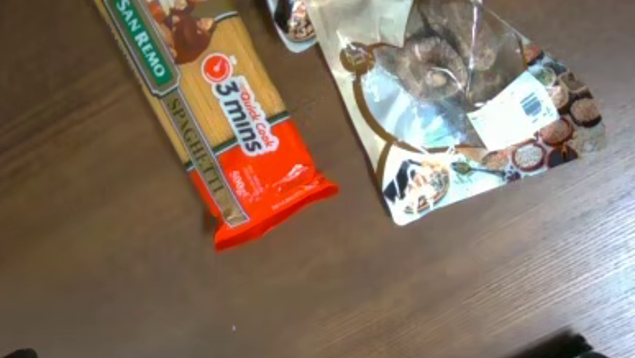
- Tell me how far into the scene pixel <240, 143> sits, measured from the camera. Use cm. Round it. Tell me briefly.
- From the lens, pixel <240, 143> is about 36 centimeters away.
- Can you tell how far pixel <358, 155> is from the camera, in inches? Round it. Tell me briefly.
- Pixel <358, 155> lies at roughly 15 inches from the camera.
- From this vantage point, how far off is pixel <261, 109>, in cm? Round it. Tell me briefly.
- The estimated depth of pixel <261, 109> from the camera is 36 centimeters.
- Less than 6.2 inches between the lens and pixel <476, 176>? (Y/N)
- N
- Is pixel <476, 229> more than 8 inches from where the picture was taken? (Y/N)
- Y
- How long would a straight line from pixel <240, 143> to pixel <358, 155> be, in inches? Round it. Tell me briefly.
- Pixel <358, 155> lies at a distance from pixel <240, 143> of about 3 inches.
